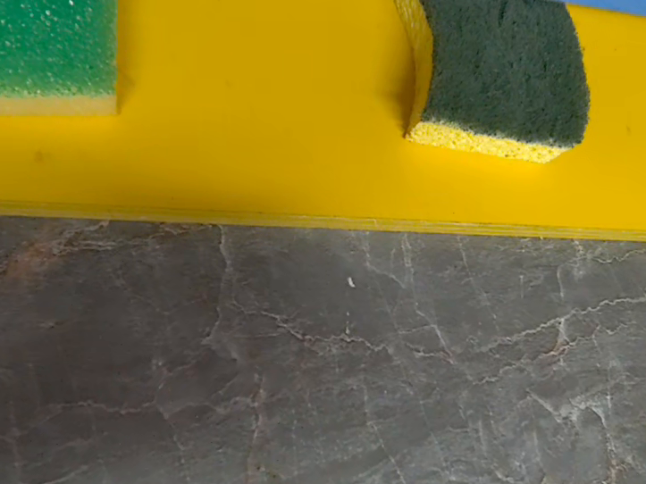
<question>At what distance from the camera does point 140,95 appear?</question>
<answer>209 millimetres</answer>
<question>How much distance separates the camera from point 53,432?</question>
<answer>187 millimetres</answer>
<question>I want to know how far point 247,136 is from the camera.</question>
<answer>215 millimetres</answer>
